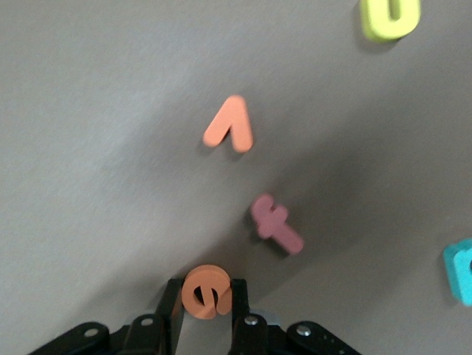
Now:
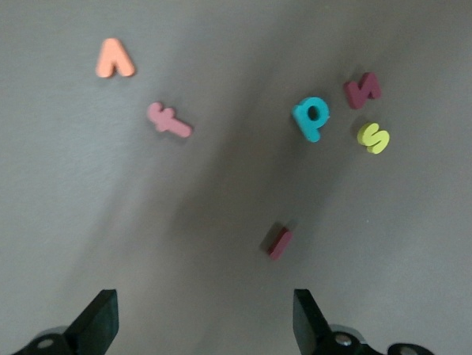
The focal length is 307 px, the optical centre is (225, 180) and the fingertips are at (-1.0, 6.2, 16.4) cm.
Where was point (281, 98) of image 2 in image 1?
[435, 231]
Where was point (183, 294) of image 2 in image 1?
out of view
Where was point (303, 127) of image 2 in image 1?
[457, 281]
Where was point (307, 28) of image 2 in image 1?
out of view
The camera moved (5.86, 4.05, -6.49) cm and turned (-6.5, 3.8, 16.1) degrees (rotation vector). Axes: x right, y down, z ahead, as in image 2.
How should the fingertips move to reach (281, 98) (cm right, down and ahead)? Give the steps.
In image 1: (435, 231)
Lens distortion: small
Corrected for the turn = (435, 231) rotated by (6.5, -3.8, -16.1) degrees = (407, 140)
Parallax in x = 407 - 281 = 126 px
Pixels from centre = 407 - 225 = 182 px
Depth = (focal length × move right - pixels from centre × move ahead) / parallax = (307 × 5.86 - 182 × (-6.49)) / 126 = (1799.02 - (-1181.18)) / 126 = 2980.2 / 126 = 23.7 cm
Right of the camera = (x - centre x) × depth / focal length = (281 - 225) × 23.7 / 307 = 4.3 cm
Down from the camera = (y - centre y) × depth / focal length = (98 - 180) × 23.7 / 307 = -6.3 cm
From the fingertips = (right, down, depth) - fingertips = (4.3, -6.3, 23.7) - (-1.0, 6.2, 16.4) = (5.3, -12.5, 7.3) cm
If I closed now, would that point be between the fingertips? no
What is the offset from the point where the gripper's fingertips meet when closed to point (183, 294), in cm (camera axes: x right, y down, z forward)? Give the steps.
In image 1: out of view, so can't triangulate
Depth by eye ≈ 25.6 cm
Right of the camera = (x - centre x) × depth / focal length = (183 - 225) × 25.6 / 307 = -3.5 cm
Down from the camera = (y - centre y) × depth / focal length = (294 - 180) × 25.6 / 307 = 9.5 cm
From the fingertips = (right, down, depth) - fingertips = (-3.5, 9.5, 25.6) - (-1.0, 6.2, 16.4) = (-2.5, 3.3, 9.2) cm
If I closed now, would that point be between the fingertips? no
